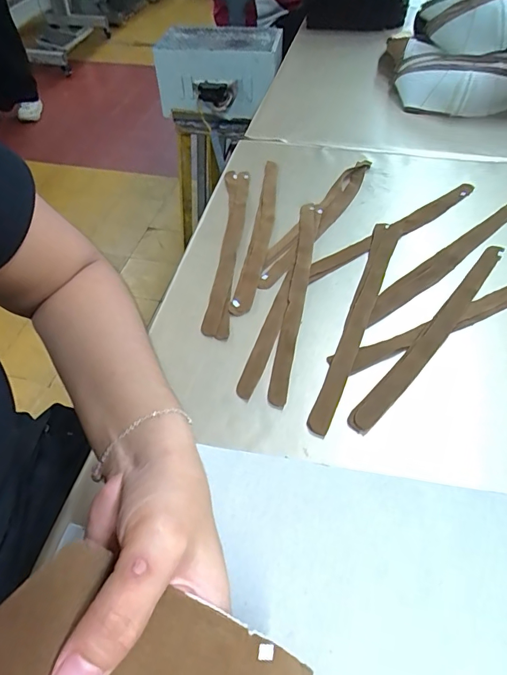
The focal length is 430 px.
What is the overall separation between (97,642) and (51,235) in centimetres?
24.3

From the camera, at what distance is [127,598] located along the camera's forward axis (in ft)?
0.49

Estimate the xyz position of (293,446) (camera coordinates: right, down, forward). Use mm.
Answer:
(33, 92, 361)

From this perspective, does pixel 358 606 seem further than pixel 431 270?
No

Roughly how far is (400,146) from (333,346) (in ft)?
1.48

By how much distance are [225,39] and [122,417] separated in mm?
1182

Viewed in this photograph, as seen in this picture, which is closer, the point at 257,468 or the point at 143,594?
the point at 143,594

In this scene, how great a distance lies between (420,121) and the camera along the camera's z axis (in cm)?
78.9

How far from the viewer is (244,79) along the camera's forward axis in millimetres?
1030

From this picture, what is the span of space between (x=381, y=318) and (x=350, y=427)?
13.8 cm

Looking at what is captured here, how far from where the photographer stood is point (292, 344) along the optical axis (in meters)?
0.43

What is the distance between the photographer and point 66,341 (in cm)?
30.4

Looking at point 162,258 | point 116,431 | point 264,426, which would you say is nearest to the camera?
point 116,431

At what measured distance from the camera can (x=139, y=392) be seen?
10.02 inches

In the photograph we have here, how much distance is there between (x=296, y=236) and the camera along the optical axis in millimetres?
547

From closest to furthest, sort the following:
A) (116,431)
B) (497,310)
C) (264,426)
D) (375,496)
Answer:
(116,431) → (375,496) → (264,426) → (497,310)

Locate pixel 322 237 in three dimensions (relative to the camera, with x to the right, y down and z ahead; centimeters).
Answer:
(8.6, -12.5, 53.5)

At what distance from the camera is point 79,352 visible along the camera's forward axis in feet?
0.96

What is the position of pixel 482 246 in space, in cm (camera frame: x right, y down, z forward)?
(28.0, -11.1, 52.6)

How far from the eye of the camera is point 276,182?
0.62 m

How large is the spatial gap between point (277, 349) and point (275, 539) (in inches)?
6.82

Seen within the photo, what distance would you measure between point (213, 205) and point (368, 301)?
280 mm

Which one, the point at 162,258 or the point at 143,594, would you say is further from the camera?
the point at 162,258
